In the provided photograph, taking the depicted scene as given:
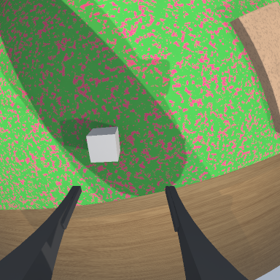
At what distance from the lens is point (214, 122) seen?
0.687ft

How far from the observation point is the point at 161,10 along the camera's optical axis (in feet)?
0.522

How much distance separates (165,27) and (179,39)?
0.023m

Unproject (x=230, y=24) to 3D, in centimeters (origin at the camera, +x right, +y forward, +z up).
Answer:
(12.5, 16.3, 15.8)

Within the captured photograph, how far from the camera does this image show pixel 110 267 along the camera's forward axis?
144.0 centimetres

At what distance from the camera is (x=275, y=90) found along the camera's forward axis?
17.1cm

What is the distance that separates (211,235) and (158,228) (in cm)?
57.6

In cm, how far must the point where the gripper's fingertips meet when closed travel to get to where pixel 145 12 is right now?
19.8

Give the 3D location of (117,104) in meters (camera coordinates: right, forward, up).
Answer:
(-0.027, 0.198, 0.044)

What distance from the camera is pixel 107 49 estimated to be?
17.5cm

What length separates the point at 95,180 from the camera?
233mm

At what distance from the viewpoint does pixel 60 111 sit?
198 mm

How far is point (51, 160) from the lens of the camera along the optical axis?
0.723 ft

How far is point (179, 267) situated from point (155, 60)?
2101 millimetres

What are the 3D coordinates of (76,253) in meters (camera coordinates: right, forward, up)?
(-0.653, 1.335, -1.180)

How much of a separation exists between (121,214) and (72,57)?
1.161 meters

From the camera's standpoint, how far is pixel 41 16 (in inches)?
5.93

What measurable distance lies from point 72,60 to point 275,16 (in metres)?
0.300

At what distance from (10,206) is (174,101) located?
1.241 ft
